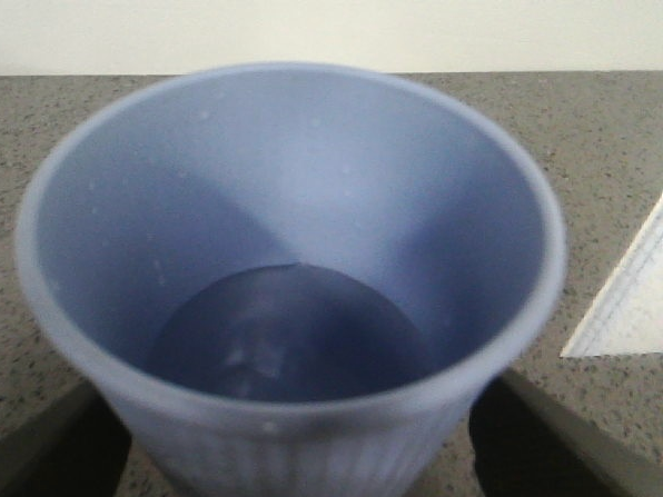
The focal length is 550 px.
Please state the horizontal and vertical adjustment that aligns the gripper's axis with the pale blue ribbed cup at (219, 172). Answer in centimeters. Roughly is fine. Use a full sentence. To center the pale blue ribbed cup at (219, 172) on the tool axis, the gripper moves 2 cm to the left and 5 cm up.
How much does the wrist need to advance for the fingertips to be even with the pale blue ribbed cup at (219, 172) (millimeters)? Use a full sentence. The fingertips would come level with the pale blue ribbed cup at (219, 172) after a forward move of 15 mm.
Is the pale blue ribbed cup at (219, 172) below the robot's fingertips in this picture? No.
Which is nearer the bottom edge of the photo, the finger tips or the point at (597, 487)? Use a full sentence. The point at (597, 487) is closer to the bottom edge than the finger tips.
